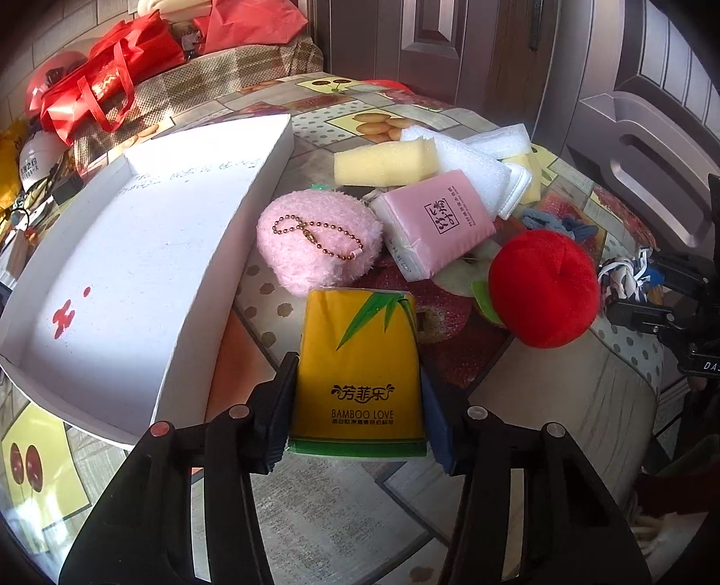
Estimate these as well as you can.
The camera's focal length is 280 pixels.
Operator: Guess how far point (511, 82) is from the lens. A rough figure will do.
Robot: 347 mm
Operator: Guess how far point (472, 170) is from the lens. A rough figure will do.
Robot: 163 mm
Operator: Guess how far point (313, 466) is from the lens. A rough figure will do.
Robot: 102 mm
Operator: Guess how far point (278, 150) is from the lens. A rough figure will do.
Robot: 203 mm
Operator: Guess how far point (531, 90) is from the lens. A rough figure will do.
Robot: 326 mm
